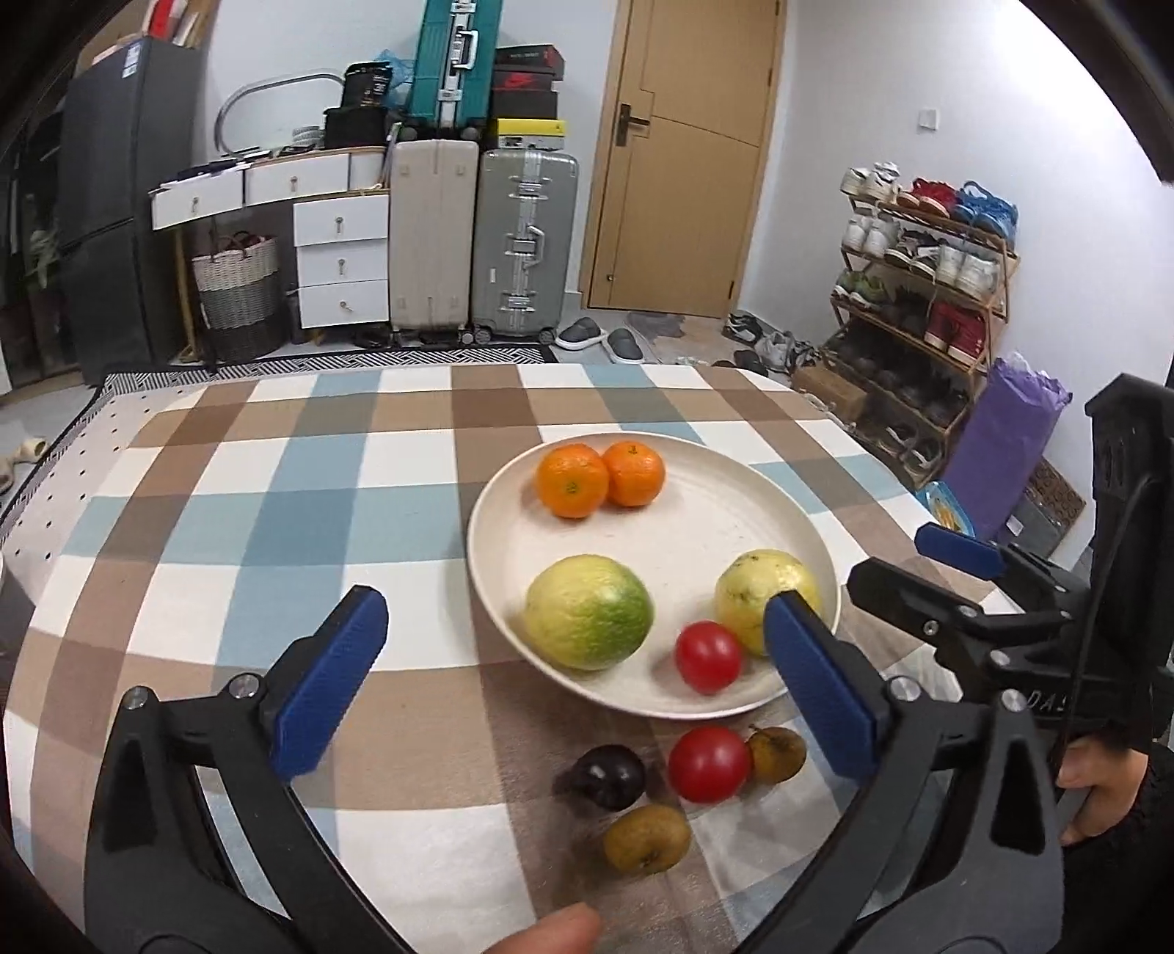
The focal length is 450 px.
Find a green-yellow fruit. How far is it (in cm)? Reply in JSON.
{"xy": [589, 611], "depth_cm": 19.4}
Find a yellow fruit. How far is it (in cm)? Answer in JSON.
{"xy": [756, 588], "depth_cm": 21.5}
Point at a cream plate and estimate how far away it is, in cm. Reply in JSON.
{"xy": [734, 514], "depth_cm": 33.6}
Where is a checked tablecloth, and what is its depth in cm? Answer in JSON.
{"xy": [294, 500], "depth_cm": 29.5}
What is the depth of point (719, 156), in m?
2.10
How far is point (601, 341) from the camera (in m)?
1.99
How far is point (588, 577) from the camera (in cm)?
20.3
